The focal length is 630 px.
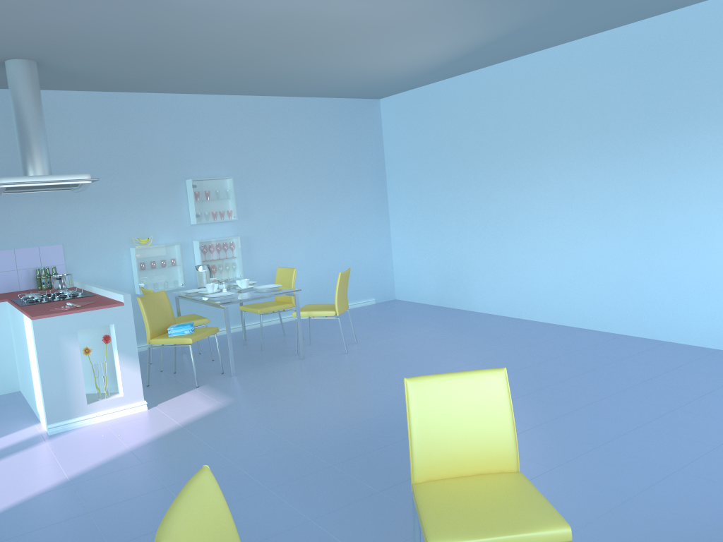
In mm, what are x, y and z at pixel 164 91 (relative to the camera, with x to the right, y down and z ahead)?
(-1915, -1750, 6096)

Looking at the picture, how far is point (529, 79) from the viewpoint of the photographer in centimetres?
581

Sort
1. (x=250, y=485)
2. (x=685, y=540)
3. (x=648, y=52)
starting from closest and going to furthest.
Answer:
(x=685, y=540) < (x=250, y=485) < (x=648, y=52)

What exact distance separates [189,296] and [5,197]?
1.82 meters

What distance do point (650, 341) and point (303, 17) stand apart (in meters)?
3.55

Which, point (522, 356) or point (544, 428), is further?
point (522, 356)

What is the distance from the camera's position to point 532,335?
17.8 ft

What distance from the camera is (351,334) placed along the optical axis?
20.1 feet

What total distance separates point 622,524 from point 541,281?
3.69 meters

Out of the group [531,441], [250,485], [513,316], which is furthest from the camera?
[513,316]

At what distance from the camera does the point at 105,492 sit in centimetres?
301

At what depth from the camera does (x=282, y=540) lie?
245 cm

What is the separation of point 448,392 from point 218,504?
0.88m

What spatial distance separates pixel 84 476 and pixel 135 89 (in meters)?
3.92

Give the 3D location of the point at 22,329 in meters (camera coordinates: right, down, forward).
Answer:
(-2.33, 0.40, 4.31)

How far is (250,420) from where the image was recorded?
3.88 meters

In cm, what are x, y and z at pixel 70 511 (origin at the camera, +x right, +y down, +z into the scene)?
(-132, 109, 285)

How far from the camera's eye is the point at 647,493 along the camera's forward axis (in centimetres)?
257

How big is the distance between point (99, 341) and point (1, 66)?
220cm

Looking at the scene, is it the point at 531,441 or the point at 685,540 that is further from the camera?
the point at 531,441

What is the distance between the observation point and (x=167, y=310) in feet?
16.6

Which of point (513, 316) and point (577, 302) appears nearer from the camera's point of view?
point (577, 302)

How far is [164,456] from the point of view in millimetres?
3402
